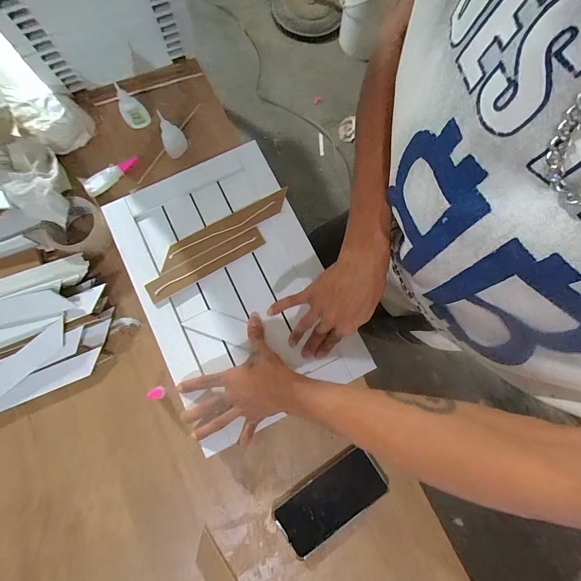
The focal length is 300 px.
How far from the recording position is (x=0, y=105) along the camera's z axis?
450mm

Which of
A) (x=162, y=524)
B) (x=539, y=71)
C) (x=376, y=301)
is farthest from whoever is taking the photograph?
(x=162, y=524)

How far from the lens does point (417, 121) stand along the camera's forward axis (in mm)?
219

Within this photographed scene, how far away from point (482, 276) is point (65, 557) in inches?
25.39

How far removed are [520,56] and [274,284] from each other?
0.378 m

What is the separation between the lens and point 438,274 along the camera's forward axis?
0.252 meters

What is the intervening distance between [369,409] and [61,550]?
0.506 metres

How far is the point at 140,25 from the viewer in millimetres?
507

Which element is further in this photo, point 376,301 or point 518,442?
point 376,301

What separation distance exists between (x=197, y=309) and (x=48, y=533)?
1.281 feet

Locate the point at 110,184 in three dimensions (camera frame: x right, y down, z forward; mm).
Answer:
(-316, -186, 536)

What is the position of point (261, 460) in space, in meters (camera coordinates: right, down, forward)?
(-0.044, 0.262, 0.471)

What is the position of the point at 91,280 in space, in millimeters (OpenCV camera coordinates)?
(-322, -15, 494)

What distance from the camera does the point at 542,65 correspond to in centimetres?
13.5

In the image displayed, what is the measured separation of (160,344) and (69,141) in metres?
0.398

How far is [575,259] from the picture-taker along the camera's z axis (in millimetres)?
150

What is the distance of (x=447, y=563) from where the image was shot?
0.435m

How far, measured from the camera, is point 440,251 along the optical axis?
0.232 metres

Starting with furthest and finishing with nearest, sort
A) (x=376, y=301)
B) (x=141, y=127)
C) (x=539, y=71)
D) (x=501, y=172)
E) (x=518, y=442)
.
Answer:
1. (x=141, y=127)
2. (x=376, y=301)
3. (x=518, y=442)
4. (x=501, y=172)
5. (x=539, y=71)

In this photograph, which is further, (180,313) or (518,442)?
(180,313)

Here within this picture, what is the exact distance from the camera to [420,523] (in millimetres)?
442

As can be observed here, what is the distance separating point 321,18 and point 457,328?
7.041 ft

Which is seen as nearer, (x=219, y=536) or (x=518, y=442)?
(x=518, y=442)
